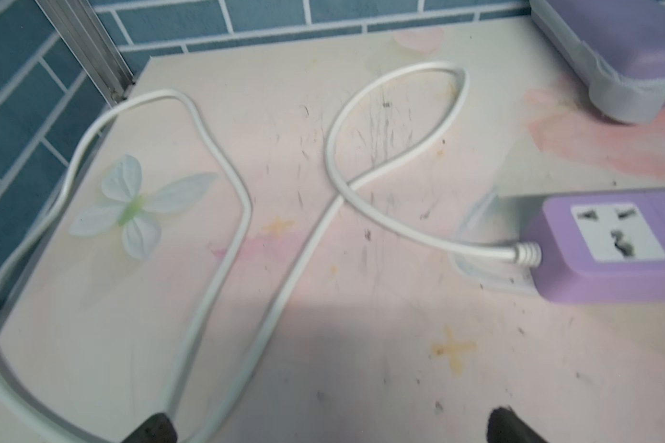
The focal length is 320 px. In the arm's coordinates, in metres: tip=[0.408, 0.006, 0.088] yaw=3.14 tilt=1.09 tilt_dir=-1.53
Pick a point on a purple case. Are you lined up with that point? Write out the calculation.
Purple case: pixel (647, 57)
Spot straight below the gripper: (343, 440)
Gap right in the picture ~ 0.215 m
Gap up in the picture ~ 0.201 m
Picture right, in the arm's axes = (cos(yaw), sin(yaw)) = (cos(3.14), sin(3.14)) = (-1.000, 0.002)
Picture up, in the arm's axes = (-sin(yaw), cos(yaw)) = (-0.002, -1.000)
Move = gap right * picture right + gap up * picture up = 0.215 * (-1.000, 0.002) + 0.201 * (-0.002, -1.000) = (-0.215, -0.201) m
Target = tip + move = (0.408, 0.006) + (-0.215, -0.201) = (0.193, -0.195) m
Distance to move = sqrt((-0.215)**2 + (-0.201)**2) = 0.294 m
Lined up (within 0.02 m)? 0.294 >= 0.02, so no
